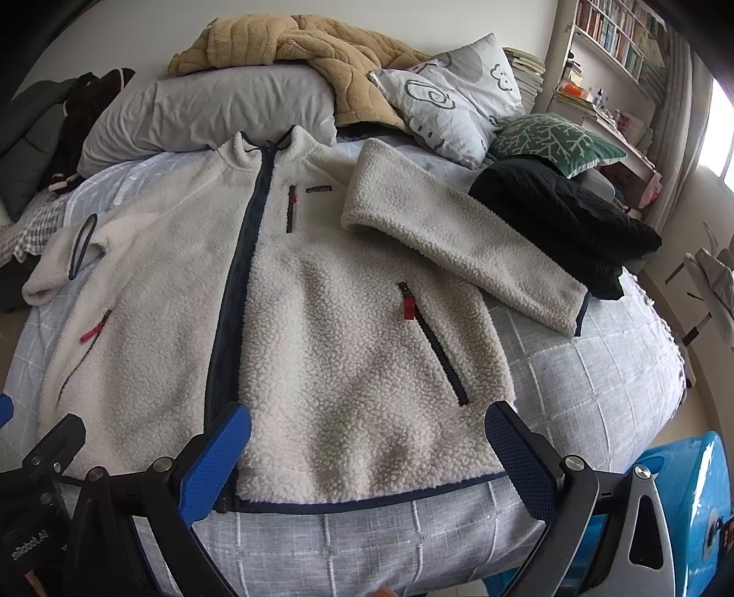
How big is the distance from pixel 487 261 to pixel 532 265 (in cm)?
7.5

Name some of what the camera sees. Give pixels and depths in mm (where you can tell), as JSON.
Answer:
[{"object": "black garment", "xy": [569, 220], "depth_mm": 294}, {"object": "tan blanket", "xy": [293, 41]}, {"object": "blue stool", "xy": [683, 495]}]

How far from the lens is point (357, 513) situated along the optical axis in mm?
181

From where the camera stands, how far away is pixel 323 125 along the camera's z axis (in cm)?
48.8

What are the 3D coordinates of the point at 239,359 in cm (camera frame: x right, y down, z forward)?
(-11.3, 3.4, 22.6)

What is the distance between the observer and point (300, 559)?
5.78 inches

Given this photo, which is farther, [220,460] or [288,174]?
[288,174]

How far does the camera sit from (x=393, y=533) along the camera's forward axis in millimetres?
171

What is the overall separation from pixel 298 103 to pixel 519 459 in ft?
2.21

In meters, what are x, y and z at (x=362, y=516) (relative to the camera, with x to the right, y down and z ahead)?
(-0.005, 0.150, 0.179)

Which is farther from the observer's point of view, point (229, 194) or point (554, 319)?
point (229, 194)

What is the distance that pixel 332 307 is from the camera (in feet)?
0.92

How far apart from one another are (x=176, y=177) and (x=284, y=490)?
58.3 cm

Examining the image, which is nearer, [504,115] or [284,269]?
[284,269]

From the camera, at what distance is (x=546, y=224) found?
1.069 ft

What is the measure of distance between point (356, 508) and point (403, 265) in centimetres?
26.4

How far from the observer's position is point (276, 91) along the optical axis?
0.44 m

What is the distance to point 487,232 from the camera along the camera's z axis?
34.5 centimetres
